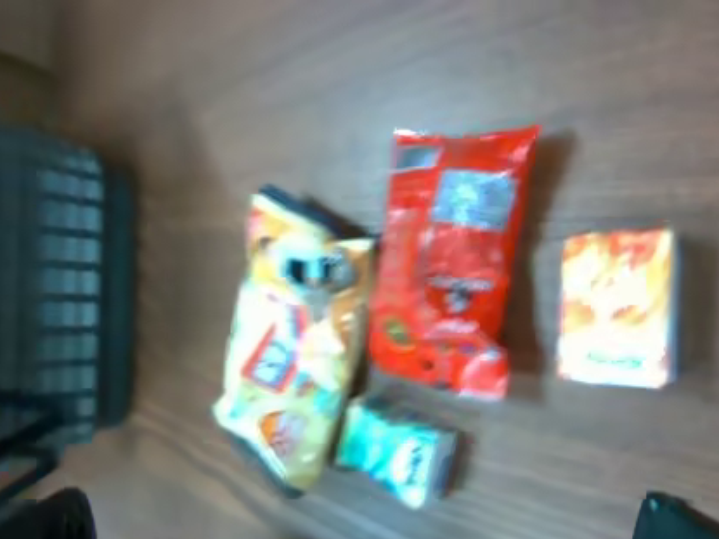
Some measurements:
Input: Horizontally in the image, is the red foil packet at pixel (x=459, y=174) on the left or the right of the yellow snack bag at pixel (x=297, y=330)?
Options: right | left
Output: right
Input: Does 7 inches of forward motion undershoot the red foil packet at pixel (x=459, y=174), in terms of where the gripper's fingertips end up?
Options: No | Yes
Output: Yes
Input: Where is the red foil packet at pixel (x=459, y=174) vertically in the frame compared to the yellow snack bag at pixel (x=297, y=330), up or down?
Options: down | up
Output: up
